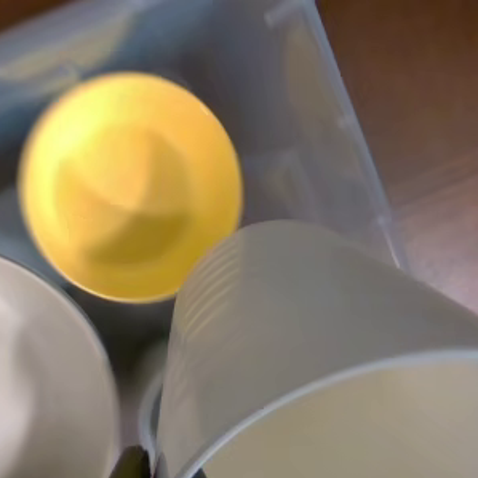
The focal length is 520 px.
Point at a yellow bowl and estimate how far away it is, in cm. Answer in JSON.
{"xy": [131, 184], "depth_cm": 31.7}
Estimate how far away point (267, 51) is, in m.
0.249
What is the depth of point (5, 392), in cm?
31.7
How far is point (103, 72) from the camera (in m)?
0.275
